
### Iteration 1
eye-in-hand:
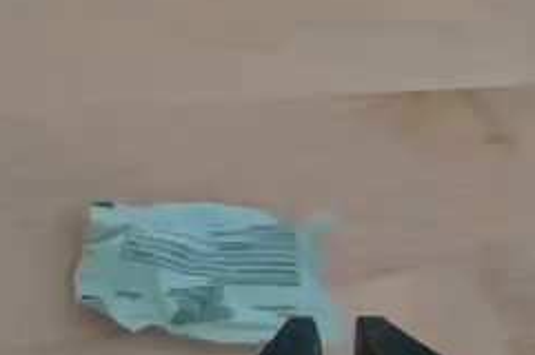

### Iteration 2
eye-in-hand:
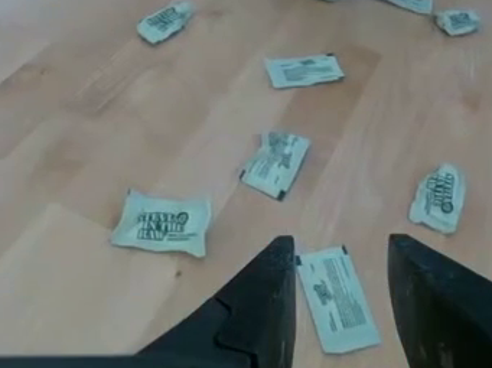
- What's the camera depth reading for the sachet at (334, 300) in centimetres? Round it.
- 27 centimetres
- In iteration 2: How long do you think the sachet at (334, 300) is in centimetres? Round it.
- 6 centimetres
